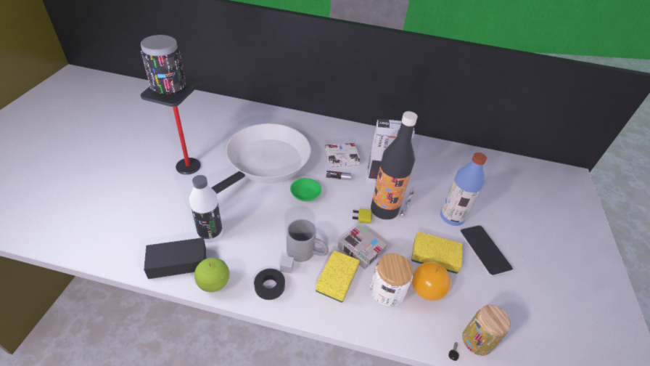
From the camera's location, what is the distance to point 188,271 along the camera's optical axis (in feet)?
2.852

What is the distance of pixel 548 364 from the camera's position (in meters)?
0.790

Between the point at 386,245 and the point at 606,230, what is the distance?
24.56 inches

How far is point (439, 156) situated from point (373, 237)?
42.7cm

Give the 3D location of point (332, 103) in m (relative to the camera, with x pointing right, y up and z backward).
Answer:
(0.025, 0.261, -1.297)

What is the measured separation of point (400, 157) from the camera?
2.920ft

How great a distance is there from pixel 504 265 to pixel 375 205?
338mm

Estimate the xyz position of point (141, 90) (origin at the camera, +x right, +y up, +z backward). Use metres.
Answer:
(-0.634, 0.319, -1.361)

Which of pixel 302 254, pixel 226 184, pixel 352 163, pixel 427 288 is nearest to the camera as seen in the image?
pixel 427 288

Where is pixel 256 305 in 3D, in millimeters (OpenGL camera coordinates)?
(-144, -258, -831)

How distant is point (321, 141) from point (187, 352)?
99.2 centimetres

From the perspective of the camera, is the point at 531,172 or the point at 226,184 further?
the point at 531,172

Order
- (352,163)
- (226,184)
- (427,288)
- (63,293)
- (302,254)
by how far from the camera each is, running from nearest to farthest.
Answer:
(427,288) → (302,254) → (226,184) → (352,163) → (63,293)

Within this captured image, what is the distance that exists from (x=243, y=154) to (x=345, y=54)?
0.423 meters

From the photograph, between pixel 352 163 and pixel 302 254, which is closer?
pixel 302 254

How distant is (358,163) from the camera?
1165mm

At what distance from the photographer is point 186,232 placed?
952 mm

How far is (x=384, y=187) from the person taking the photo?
0.958 m

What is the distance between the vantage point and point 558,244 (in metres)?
1.015

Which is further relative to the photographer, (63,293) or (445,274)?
(63,293)

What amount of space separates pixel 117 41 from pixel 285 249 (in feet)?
3.144

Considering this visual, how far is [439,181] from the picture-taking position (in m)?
1.148

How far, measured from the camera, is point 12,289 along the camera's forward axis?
141.6cm
